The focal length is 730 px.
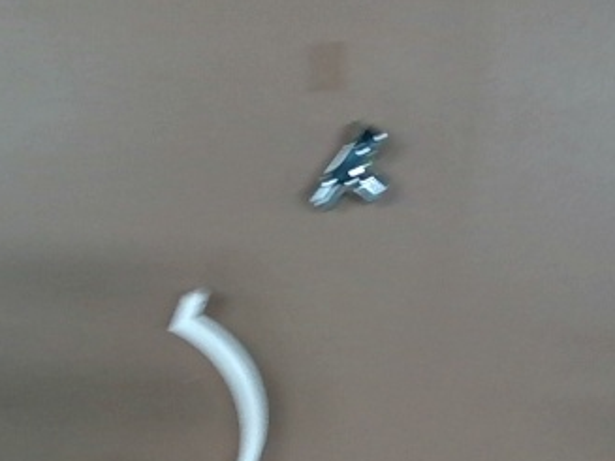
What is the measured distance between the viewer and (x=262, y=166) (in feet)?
1.587

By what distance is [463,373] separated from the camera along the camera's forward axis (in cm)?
48.6

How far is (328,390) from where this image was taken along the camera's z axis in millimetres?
493

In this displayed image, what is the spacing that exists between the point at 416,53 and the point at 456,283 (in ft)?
0.489

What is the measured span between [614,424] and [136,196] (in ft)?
1.170

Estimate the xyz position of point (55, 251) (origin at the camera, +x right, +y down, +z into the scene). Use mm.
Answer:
(-172, 15, 497)

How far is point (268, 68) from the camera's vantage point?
1.570 feet

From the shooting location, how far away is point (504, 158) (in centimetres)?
47.4

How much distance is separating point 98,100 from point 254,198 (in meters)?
0.121

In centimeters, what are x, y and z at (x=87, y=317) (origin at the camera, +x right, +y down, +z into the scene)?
(-15.2, 6.0, 49.9)

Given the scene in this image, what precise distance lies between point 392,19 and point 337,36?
3.6cm

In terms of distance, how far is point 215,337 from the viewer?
0.483 meters

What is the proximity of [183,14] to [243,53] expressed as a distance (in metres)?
0.046

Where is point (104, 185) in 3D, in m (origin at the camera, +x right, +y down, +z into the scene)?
(-0.136, -0.029, 0.491)

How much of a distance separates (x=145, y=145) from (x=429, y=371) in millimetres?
242

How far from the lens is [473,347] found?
0.484 meters

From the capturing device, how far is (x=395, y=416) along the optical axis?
0.491 meters

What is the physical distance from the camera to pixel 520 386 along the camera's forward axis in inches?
19.06
